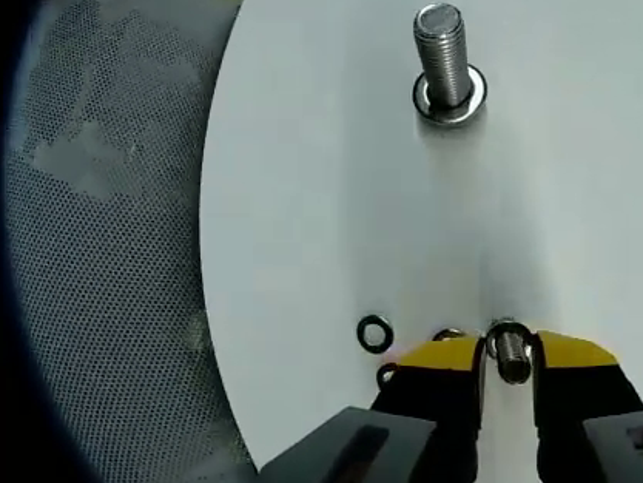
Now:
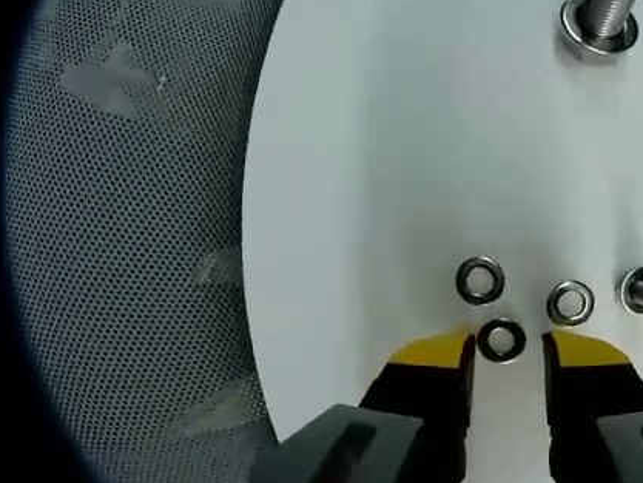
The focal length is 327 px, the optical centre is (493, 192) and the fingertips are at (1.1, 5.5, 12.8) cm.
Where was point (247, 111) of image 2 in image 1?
[197, 183]
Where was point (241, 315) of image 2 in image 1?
[214, 369]
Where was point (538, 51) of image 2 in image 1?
[406, 127]
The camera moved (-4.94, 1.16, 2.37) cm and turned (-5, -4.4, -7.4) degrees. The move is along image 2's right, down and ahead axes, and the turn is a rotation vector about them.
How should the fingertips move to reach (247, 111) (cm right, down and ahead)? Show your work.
Same point in image 1: (197, 183)
Lens distortion: too large to triangulate
Depth by eye ~ 16.5 cm
Right of the camera ~ -16.2 cm
Down from the camera ~ -5.3 cm
From the fingertips = (right, down, depth) - fingertips = (-16.2, -5.3, 16.5) - (1.1, 5.5, 12.8) = (-17.3, -10.8, 3.7) cm
Between the fingers? no
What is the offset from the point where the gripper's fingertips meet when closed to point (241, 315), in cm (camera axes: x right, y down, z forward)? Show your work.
Same point in image 1: (214, 369)
Lens distortion: too large to triangulate
Depth by eye ~ 13.8 cm
Right of the camera ~ -14.7 cm
Down from the camera ~ 7.2 cm
From the fingertips = (right, down, depth) - fingertips = (-14.7, 7.2, 13.8) - (1.1, 5.5, 12.8) = (-15.8, 1.7, 1.0) cm
Between the fingers? no
